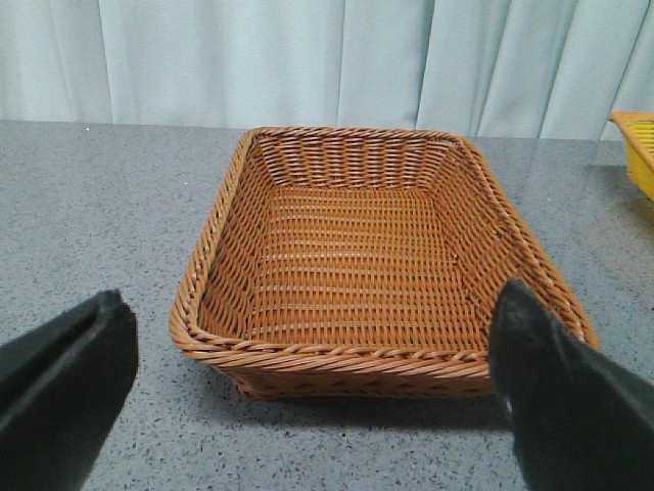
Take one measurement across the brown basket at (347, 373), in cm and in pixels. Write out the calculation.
Actual size ≈ 24.2 cm
Opposite edges: (189, 264), (549, 259)
Apparent size = √((549 − 189)² + (264 − 259)²) = 360 px
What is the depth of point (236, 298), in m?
0.35
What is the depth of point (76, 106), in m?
0.69
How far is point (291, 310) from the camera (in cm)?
37.2
